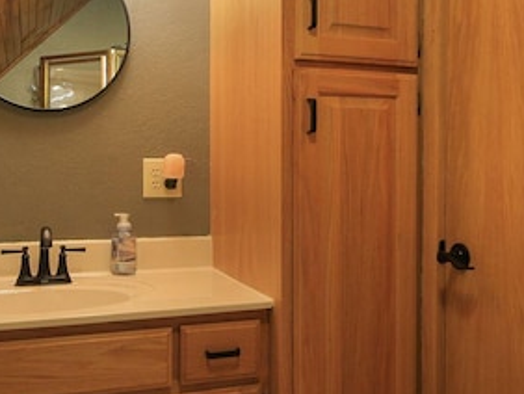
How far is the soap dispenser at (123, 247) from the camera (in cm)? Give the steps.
Edges: (123, 212), (123, 275)
True size ≈ 19.6 cm
Size in pixels = 275 - 212 = 63 px
Focal length ≈ 590 px
Depth = focal length · true size / size in pixels = 590 · 19.6 / 63 = 183.6 cm
